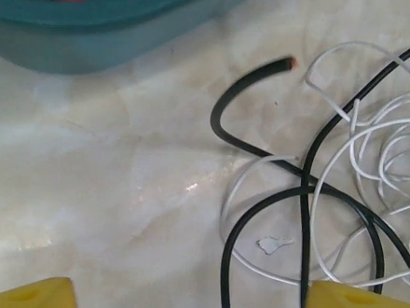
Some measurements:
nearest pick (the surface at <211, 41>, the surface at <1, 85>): surface at <1, 85>
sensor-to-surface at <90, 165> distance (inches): 5.2
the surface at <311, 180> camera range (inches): 6.2
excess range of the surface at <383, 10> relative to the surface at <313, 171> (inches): 1.0
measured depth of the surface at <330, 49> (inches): 6.8
